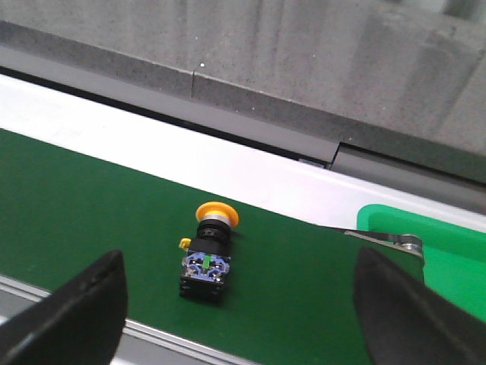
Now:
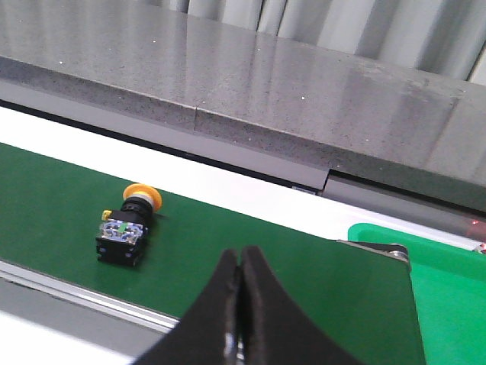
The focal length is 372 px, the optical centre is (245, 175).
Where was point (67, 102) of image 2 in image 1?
[53, 64]
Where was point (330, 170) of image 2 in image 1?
[341, 143]
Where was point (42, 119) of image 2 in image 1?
[28, 82]
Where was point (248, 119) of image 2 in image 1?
[251, 86]
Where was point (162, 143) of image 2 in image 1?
[155, 110]
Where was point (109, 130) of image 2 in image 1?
[100, 95]
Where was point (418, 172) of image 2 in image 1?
[438, 147]
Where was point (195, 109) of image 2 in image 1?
[192, 74]
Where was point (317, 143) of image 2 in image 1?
[328, 114]
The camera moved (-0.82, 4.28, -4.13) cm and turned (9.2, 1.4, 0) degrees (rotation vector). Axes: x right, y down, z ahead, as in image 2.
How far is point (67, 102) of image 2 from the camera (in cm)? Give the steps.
Same point in image 1: (53, 64)
Lens distortion: small
Without the rotation = (53, 64) rotated by (-9.2, -1.4, 0) degrees = (48, 126)
Shift in y = 126 - 102 = 24 px
Pixels from centre = 126 - 175 = -49 px
Depth = (focal length * move down - pixels from centre * move ahead) / shift = (372 * 4.28 - (-49) * (-4.13)) / 24 = (1592.16 - 202.37) / 24 = 1389.79 / 24 = 57.9 cm
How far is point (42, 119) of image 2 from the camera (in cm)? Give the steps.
Same point in image 1: (28, 82)
Lens distortion: small
Without the rotation = (28, 82) rotated by (-9.2, -1.4, 0) degrees = (22, 143)
Shift in y = 143 - 119 = 24 px
Pixels from centre = 143 - 175 = -32 px
Depth = (focal length * move down - pixels from centre * move ahead) / shift = (372 * 4.28 - (-32) * (-4.13)) / 24 = (1592.16 - 132.16) / 24 = 1460 / 24 = 60.8 cm
